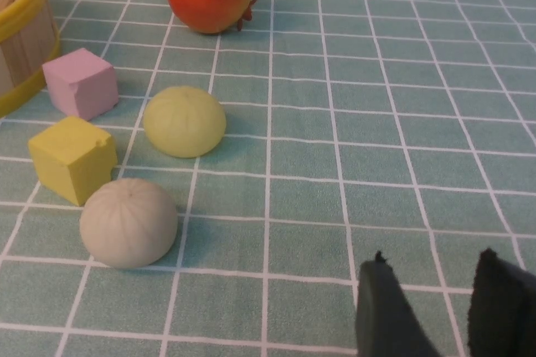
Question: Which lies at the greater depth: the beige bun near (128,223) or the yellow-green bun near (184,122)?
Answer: the yellow-green bun

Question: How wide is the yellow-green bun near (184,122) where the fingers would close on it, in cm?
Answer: 5.6 cm

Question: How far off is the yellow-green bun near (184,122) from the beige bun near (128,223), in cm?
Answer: 9.3 cm

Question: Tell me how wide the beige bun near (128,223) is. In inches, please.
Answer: 2.0 in

